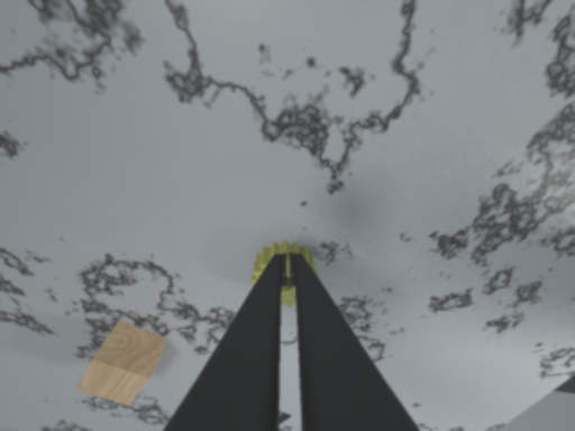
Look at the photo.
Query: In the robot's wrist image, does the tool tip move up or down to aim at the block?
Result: down
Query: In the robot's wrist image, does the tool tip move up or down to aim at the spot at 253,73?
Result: up
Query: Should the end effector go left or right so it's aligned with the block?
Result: left
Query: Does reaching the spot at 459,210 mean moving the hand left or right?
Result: right
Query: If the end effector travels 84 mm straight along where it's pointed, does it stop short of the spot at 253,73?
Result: no
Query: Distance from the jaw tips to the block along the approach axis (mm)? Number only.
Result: 27
